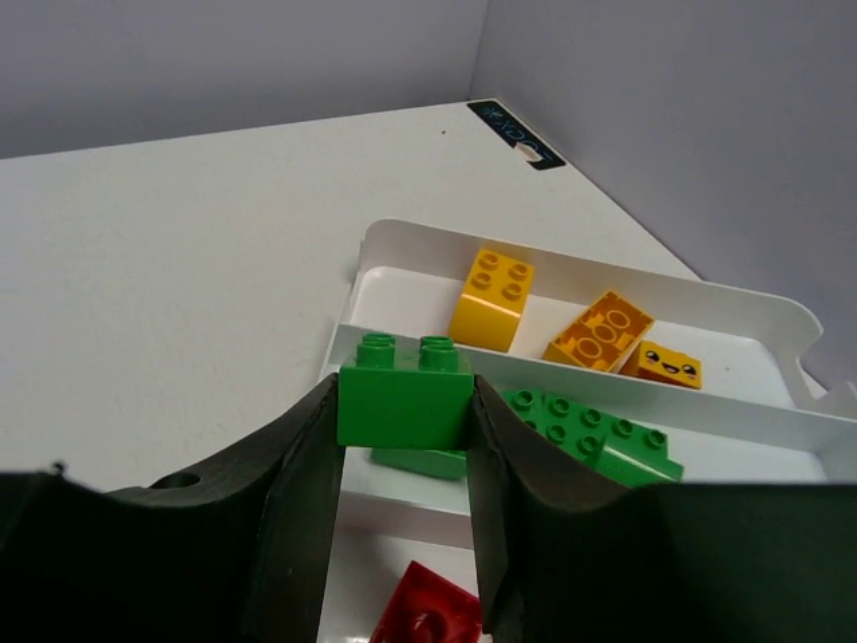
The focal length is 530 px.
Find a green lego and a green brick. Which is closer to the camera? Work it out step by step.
Green lego: pixel (403, 398), depth ≈ 12.4 cm
Green brick: pixel (623, 449), depth ≈ 20.5 cm
Compare the depths: 12.4 < 20.5
Answer: green lego
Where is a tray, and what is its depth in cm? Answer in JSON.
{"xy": [754, 427], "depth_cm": 26.8}
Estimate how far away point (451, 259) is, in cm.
30.8
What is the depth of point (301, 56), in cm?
41.8
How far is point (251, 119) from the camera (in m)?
0.432
